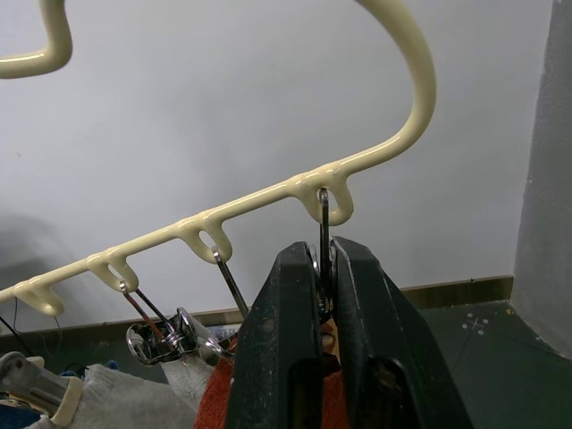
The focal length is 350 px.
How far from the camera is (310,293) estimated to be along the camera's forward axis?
0.073 meters

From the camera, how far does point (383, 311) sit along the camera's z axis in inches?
2.72

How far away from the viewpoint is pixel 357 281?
0.247ft

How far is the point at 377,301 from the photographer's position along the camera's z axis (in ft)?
0.233

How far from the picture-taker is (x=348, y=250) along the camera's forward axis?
0.088m

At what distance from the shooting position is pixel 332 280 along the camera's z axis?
0.302 ft

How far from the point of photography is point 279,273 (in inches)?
3.16

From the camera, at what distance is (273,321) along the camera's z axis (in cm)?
6.7

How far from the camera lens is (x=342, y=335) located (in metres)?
0.077
